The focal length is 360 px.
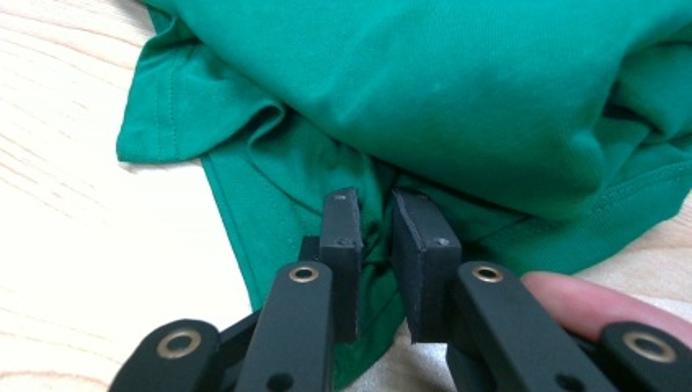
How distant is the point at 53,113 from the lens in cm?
15.5

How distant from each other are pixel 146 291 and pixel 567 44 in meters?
0.134

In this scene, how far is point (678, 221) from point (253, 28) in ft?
0.516

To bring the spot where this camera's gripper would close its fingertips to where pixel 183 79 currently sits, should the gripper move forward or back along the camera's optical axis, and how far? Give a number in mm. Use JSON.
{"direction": "forward", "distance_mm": 40}

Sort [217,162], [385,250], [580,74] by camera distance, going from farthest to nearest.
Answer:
[217,162]
[385,250]
[580,74]

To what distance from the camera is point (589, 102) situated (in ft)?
0.232

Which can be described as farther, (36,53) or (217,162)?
(36,53)

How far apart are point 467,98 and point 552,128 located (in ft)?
0.060

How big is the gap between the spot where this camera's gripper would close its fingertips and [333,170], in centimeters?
2.0

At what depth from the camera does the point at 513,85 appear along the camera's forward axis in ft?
0.240

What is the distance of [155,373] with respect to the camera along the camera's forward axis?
0.052m

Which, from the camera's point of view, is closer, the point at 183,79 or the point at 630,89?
the point at 630,89

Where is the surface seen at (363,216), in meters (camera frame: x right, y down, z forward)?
(0.005, 0.006, 0.100)

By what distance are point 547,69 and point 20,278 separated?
0.166 meters

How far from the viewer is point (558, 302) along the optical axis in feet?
0.228

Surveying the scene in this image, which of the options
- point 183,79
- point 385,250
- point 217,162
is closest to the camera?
point 385,250

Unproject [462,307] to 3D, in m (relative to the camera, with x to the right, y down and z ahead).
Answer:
(0.022, 0.021, 0.067)

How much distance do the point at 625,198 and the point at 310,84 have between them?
0.309 feet

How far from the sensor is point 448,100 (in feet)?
0.261

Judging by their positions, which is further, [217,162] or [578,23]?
[217,162]

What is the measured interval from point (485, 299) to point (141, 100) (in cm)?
15.2

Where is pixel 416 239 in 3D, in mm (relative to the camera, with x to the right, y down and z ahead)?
(15, 9, 77)

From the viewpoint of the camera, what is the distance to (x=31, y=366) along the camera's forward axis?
0.105m

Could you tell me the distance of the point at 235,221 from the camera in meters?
0.110

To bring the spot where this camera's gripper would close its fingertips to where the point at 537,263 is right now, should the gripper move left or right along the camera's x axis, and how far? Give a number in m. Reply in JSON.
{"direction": "right", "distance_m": 0.040}

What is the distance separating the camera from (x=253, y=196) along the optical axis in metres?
0.117

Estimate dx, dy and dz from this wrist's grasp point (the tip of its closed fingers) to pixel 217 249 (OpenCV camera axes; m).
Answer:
(-0.051, 0.011, 0.006)
